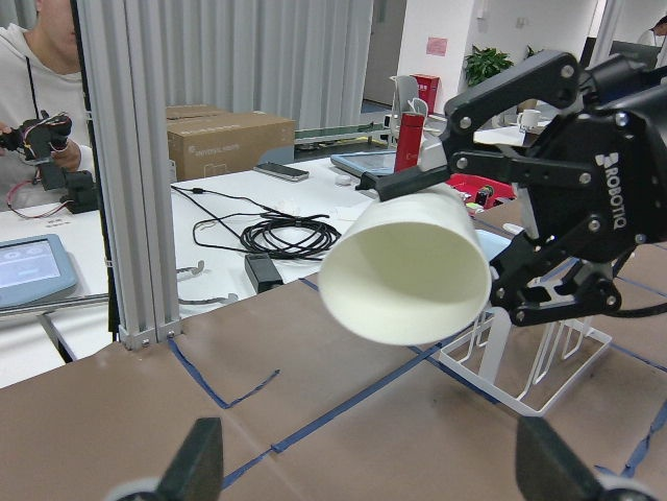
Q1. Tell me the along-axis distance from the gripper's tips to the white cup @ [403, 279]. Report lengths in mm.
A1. The white cup @ [403, 279]: 137 mm.

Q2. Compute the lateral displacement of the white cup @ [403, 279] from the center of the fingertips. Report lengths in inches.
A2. Around 1.1 in right.

